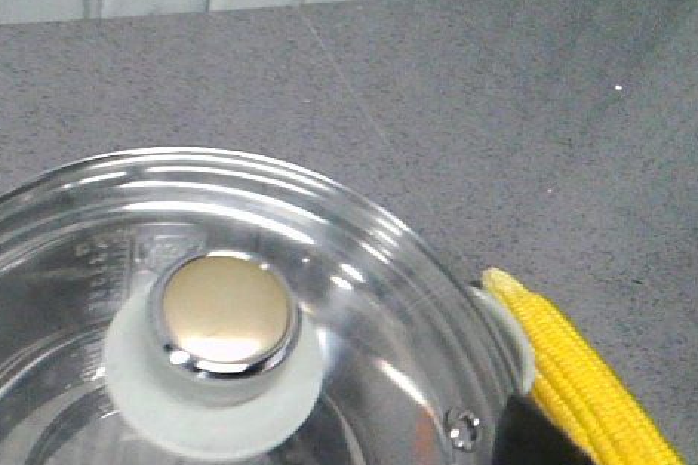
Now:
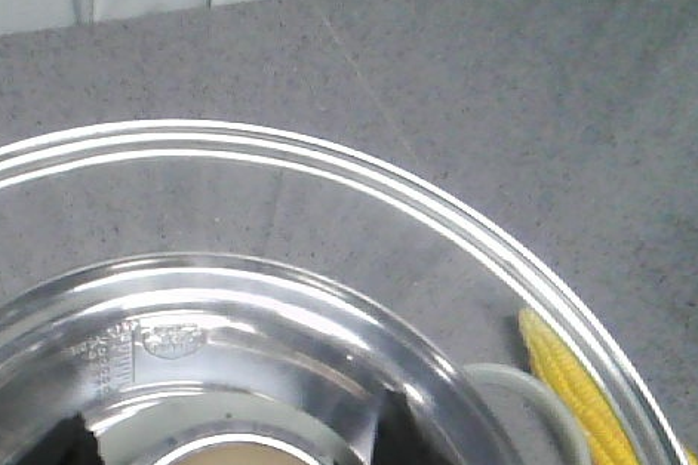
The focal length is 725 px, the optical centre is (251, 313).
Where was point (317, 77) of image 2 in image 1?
[303, 75]
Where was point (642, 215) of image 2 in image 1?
[595, 206]
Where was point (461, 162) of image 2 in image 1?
[431, 152]
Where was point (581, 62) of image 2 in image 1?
[543, 77]
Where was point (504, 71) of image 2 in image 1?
[473, 80]
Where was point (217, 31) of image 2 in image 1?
[212, 32]
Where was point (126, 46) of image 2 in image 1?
[129, 39]
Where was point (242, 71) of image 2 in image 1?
[234, 66]
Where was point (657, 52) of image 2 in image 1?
[613, 72]
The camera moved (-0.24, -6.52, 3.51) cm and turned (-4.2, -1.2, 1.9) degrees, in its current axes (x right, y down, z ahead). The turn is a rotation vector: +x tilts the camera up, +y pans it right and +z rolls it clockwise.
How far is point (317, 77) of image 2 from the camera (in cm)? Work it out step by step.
Match in image 1: (303, 75)
Lens distortion: small
Corrected for the turn = (303, 75) rotated by (4.2, 1.2, -1.9) degrees = (311, 12)
Parallax in y = 12 - 77 = -65 px
Pixels from centre = 12 - 313 = -301 px
Depth = (focal length · move down - pixels from centre · move ahead) / parallax = (725 · (-6.52) - (-301) · 3.51) / (-65) = (-4727 - (-1056.51)) / (-65) = -3670.49 / (-65) = 56.5 cm
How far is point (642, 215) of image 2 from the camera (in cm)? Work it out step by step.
Match in image 1: (595, 206)
Lens distortion: small
Corrected for the turn = (595, 206) rotated by (4.2, 1.2, -1.9) degrees = (614, 138)
Parallax in y = 138 - 215 = -77 px
Pixels from centre = 138 - 313 = -175 px
Depth = (focal length · move down - pixels from centre · move ahead) / parallax = (725 · (-6.52) - (-175) · 3.51) / (-77) = (-4727 - (-614.25)) / (-77) = -4112.75 / (-77) = 53.4 cm
